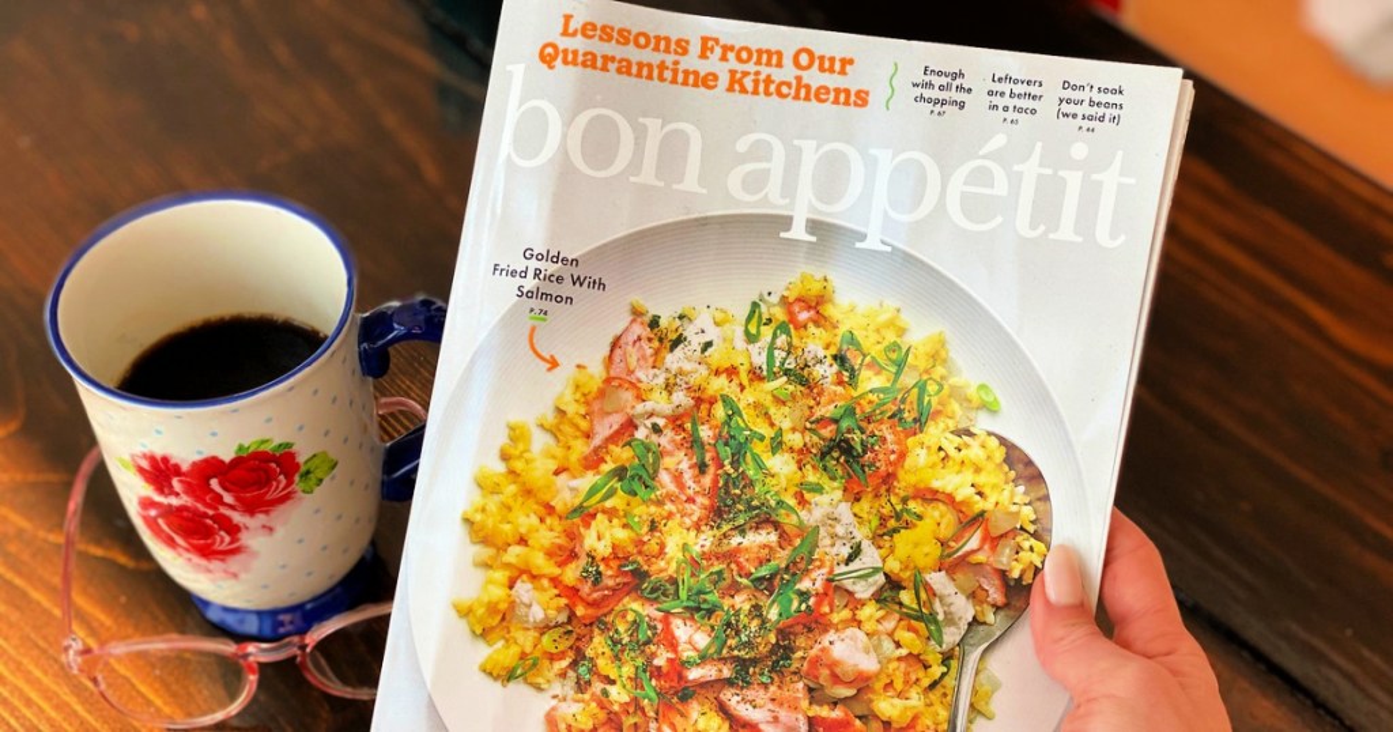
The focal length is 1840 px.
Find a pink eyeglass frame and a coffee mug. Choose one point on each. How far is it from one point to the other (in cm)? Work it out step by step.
Pink eyeglass frame: at (200, 642), depth ≈ 56.7 cm
Coffee mug: at (255, 444), depth ≈ 50.5 cm
Difference across the image ≈ 7.2 cm
Depth difference = 56.7 - 50.5 = 6.2 cm
Distance = √(difference across the image² + depth difference²) = √(7.2² + 6.2²) = 9.5 cm
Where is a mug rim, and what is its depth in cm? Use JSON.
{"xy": [172, 204], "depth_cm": 54.6}
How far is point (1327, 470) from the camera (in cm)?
61.5
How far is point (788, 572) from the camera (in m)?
0.507
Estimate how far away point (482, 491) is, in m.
0.510
